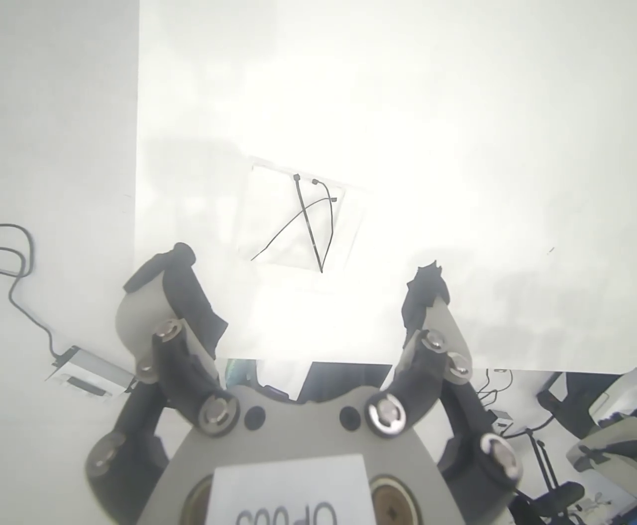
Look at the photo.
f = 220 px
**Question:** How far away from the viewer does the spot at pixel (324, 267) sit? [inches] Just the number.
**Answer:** 9.4

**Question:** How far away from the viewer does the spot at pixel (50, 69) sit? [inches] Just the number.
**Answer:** 24.3

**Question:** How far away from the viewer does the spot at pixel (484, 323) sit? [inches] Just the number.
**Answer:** 13.0

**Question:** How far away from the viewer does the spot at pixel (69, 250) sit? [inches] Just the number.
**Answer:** 30.8

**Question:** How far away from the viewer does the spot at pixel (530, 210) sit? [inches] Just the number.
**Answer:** 10.5

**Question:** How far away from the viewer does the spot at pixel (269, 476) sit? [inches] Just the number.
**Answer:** 1.8

